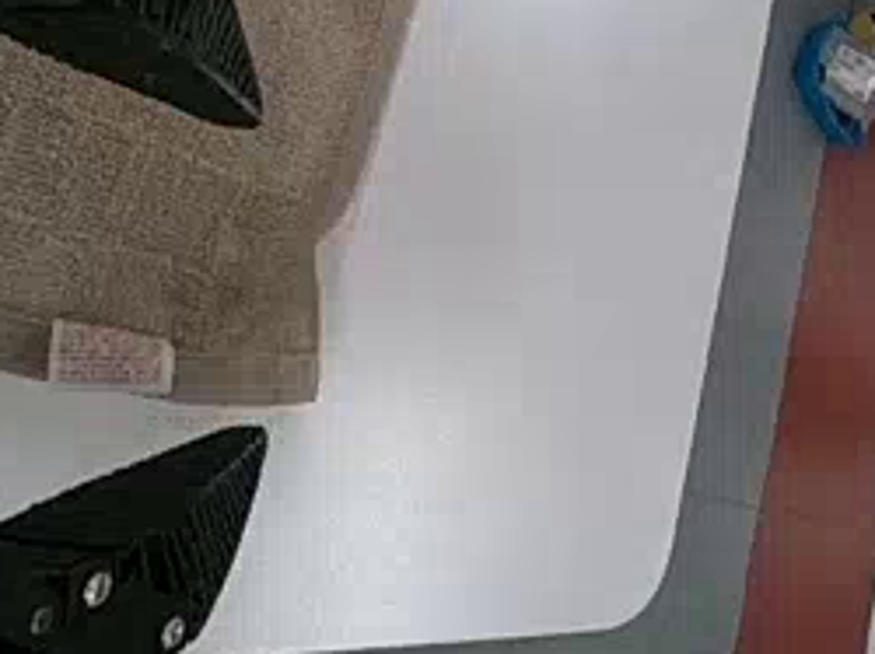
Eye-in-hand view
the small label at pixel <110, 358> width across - 0.016 m
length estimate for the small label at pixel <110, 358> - 0.032 m
